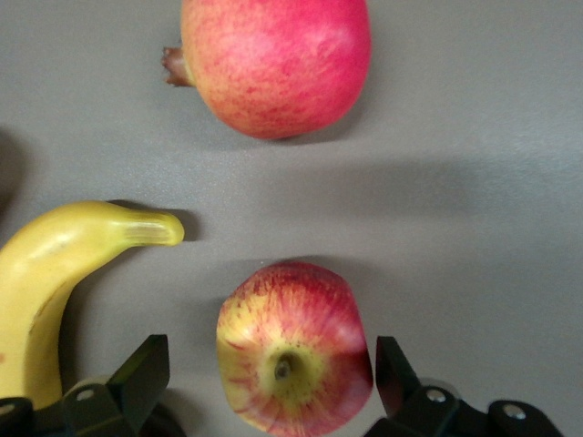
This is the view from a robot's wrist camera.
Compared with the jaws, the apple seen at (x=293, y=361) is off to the right.
